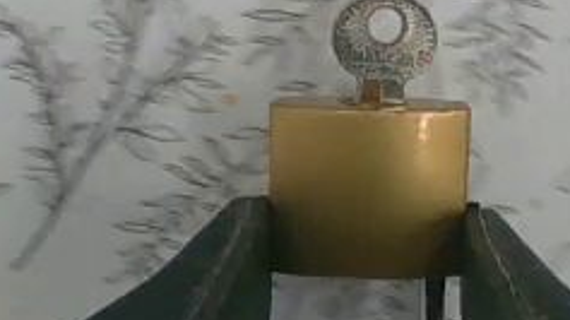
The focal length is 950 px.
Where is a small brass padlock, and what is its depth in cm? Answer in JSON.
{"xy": [371, 164], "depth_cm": 13.8}
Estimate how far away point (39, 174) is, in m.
0.16
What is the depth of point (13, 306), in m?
0.16
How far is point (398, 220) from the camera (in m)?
0.14
